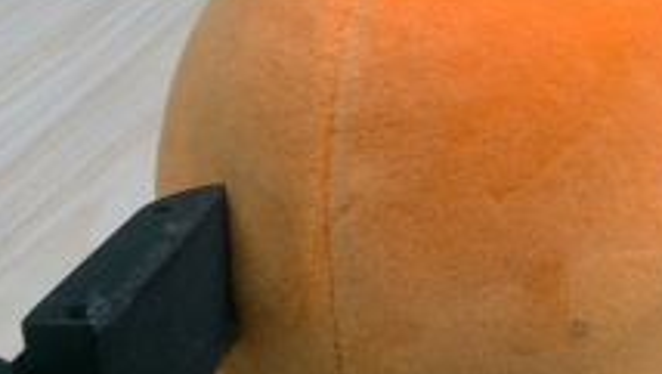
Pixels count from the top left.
The estimated depth of the spot at (199, 168) from the camera is 9.7 centimeters.
The camera's distance to the spot at (17, 125) comes out to 21.8 centimeters.
The 3D distance between the spot at (524, 1) and the spot at (199, 168) comes to 4.9 centimeters.
Behind the spot at (524, 1), at a greater camera distance, sits the spot at (156, 1), by 17.8 centimeters.
